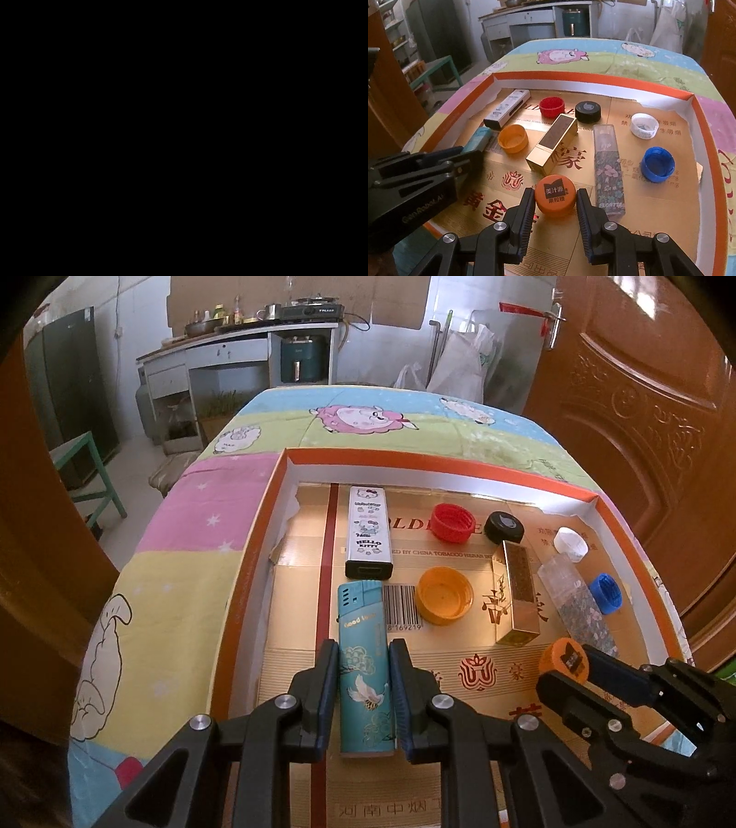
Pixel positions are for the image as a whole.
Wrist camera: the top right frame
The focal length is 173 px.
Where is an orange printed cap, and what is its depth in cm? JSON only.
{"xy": [555, 199], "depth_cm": 11.4}
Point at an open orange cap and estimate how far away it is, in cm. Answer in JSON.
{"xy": [513, 138], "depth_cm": 17.4}
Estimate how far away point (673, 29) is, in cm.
77.6
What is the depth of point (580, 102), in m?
0.194
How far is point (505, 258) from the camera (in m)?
0.065
